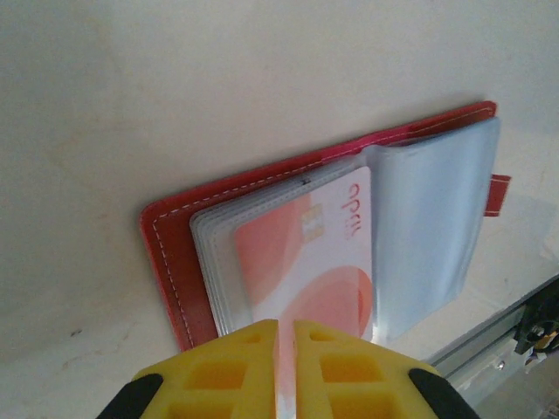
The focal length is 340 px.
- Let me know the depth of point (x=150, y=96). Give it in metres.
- 0.080m.
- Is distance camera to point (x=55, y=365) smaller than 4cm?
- No.
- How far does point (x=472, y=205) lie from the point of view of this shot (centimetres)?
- 15.4cm.
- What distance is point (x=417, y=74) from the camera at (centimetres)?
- 12.5cm.
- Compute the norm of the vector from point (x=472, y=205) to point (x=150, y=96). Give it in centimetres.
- 14.1cm.
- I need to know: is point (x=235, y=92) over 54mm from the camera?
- Yes.
